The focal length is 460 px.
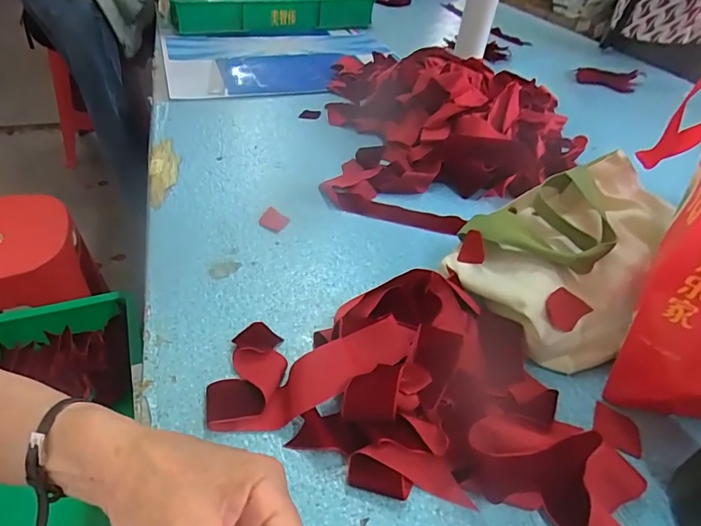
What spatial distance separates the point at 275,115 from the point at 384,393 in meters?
0.609

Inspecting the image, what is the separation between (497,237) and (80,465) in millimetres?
385

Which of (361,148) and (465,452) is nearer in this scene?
(465,452)

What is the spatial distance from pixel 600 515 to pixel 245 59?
100.6cm

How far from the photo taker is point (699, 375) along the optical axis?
1.143ft

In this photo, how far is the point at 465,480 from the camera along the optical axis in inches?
13.07

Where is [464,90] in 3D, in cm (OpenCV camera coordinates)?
(17.7, -27.2, 73.7)

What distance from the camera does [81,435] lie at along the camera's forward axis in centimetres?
22.1

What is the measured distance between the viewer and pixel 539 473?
0.329 meters

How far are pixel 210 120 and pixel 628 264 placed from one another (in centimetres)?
62.7

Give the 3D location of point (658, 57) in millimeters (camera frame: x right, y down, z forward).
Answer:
(768, -516, 1220)

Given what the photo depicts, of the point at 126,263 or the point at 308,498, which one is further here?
the point at 126,263

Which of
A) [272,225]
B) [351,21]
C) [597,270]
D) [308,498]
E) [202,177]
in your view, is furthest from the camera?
[351,21]

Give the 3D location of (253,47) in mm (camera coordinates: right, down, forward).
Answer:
(-235, -516, 1079)

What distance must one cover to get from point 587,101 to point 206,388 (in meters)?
1.045

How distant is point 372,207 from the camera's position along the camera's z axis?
1.999ft

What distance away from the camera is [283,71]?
1.005 metres

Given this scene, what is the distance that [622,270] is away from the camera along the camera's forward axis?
17.11 inches

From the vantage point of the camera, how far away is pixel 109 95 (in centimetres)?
139.3

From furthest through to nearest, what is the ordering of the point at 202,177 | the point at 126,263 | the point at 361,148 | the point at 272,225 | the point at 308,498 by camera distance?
the point at 126,263, the point at 361,148, the point at 202,177, the point at 272,225, the point at 308,498

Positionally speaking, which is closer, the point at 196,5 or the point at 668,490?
the point at 668,490

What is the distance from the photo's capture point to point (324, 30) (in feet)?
3.975

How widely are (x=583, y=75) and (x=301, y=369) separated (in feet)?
3.404
